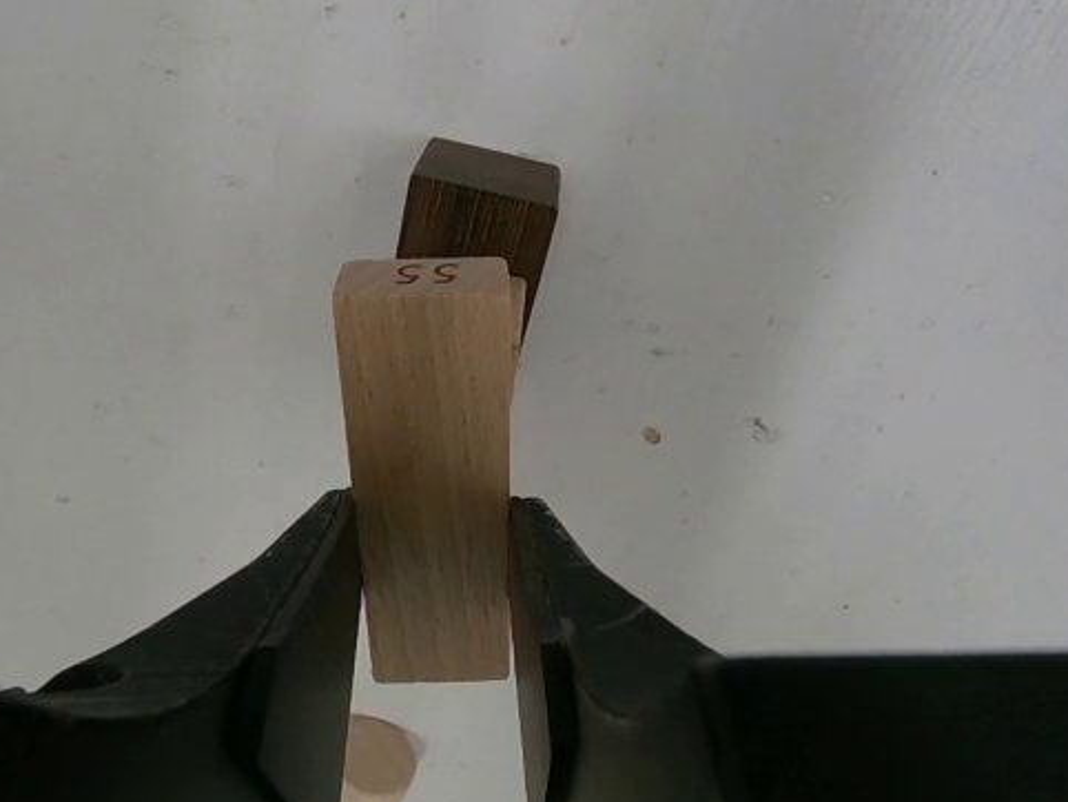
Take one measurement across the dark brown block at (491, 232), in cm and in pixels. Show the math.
Physical size ≈ 2.9 cm
Edges: (404, 209), (548, 248)
Size in pixels = √((548 - 404)² + (248 - 209)²) = 149 px
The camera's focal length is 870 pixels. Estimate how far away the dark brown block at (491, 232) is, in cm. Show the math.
Depth = focal length × physical size / size in pixels = 870 × 2.9 / 149 = 16.9 cm
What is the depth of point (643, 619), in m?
0.09
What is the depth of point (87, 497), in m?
0.26
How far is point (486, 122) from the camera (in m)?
0.19
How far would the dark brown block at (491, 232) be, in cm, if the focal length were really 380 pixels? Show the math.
Depth = focal length × physical size / size in pixels = 380 × 2.9 / 149 = 7.4 cm
